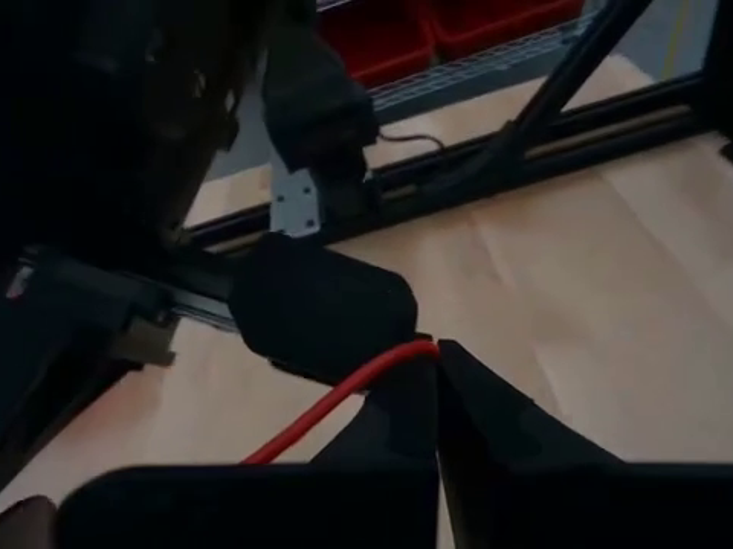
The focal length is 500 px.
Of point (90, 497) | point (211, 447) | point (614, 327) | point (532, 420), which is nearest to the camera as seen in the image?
point (90, 497)

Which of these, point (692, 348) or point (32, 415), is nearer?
point (32, 415)

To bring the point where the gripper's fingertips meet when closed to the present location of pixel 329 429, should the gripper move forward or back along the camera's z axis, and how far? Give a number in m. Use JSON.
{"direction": "forward", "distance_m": 0.239}

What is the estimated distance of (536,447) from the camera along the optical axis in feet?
0.200

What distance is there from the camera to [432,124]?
0.550 m

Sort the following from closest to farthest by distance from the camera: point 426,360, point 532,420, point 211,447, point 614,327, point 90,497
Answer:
1. point 90,497
2. point 532,420
3. point 426,360
4. point 614,327
5. point 211,447

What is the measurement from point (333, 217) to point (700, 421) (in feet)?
1.093

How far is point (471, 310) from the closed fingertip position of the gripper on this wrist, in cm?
27.9

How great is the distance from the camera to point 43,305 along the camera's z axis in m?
0.104

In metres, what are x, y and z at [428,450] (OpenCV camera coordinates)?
(0.008, 0.022, 0.061)

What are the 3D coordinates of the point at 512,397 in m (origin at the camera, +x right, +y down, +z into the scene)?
(0.023, 0.019, 0.077)

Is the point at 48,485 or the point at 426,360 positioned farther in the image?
the point at 48,485

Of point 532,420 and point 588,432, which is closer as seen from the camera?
point 532,420

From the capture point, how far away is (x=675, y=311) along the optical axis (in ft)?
1.079

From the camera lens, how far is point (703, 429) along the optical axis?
27.7 centimetres

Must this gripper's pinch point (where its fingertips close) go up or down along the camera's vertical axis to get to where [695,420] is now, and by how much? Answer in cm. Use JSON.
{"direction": "down", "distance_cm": 6.7}

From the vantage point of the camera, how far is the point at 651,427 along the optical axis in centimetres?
28.6

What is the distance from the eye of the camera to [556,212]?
421 mm

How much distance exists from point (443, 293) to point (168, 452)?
0.795ft

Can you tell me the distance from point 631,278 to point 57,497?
1.506ft

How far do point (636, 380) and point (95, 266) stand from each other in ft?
1.021

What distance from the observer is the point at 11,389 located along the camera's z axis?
0.324 feet

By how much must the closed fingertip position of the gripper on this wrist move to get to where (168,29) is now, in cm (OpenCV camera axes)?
(-5.9, -7.3, 0.1)

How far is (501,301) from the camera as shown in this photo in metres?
0.377

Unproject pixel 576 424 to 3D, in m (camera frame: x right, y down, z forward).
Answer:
(0.131, 0.094, 0.300)

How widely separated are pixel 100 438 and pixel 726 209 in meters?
0.529

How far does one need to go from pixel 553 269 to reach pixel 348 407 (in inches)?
7.51
